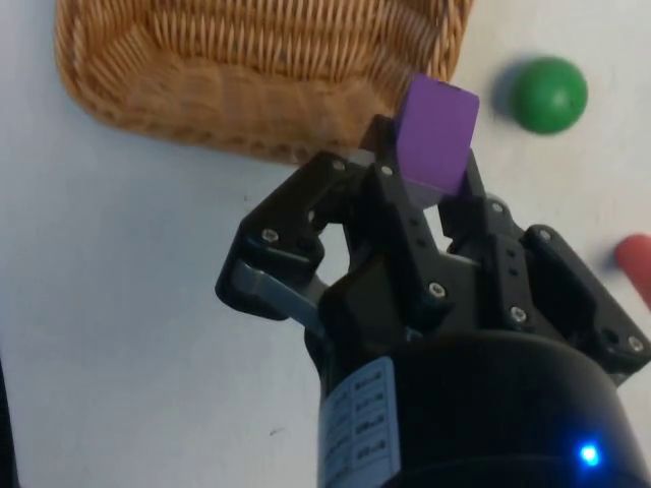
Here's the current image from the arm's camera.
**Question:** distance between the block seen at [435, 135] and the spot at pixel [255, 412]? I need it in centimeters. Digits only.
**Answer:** 36.6

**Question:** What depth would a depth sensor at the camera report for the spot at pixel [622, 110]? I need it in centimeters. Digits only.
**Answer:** 38.7

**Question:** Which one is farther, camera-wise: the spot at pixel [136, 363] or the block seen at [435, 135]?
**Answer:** spot at pixel [136, 363]

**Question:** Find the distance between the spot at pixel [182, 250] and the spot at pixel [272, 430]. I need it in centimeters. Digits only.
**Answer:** 18.8

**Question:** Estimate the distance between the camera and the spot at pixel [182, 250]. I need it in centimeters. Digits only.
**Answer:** 44.4

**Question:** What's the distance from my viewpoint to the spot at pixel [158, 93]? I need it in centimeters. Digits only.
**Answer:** 33.5

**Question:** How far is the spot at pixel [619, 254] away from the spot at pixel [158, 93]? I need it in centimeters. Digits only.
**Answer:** 32.3

